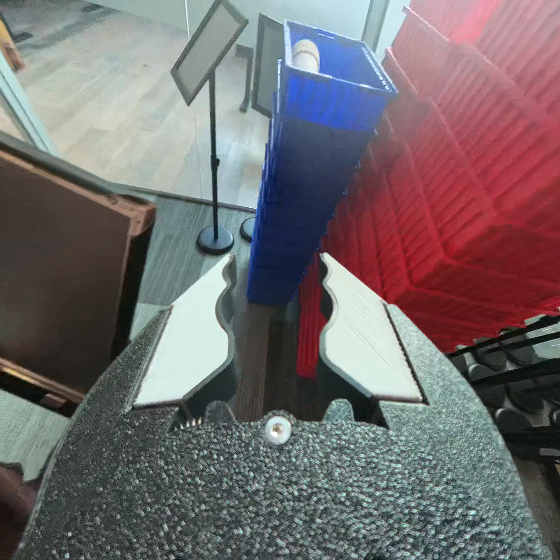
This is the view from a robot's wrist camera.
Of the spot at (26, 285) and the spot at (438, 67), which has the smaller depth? Between the spot at (26, 285) and the spot at (438, 67), the one more in the foreground is the spot at (26, 285).
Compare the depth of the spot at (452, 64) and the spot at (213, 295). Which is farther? As for the spot at (452, 64) and the spot at (213, 295), the farther away is the spot at (452, 64).
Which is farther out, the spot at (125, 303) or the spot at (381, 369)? In terms of distance to the camera, between the spot at (125, 303) and the spot at (381, 369) the larger belongs to the spot at (125, 303).
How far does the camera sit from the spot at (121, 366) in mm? The spot at (121, 366) lies at roughly 69 mm from the camera.
